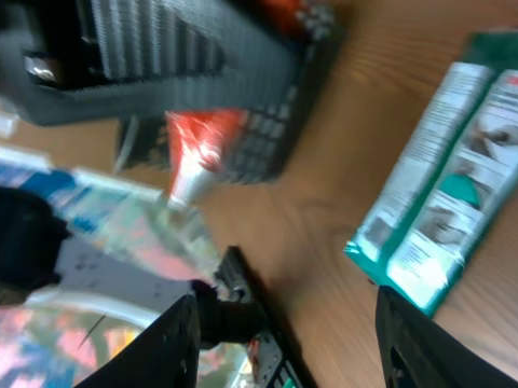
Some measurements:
the packet at (510, 91) side-to-side offset from the jaws: 8.6 in right
the packet at (510, 91) approach depth from fingertips: 10.5 in
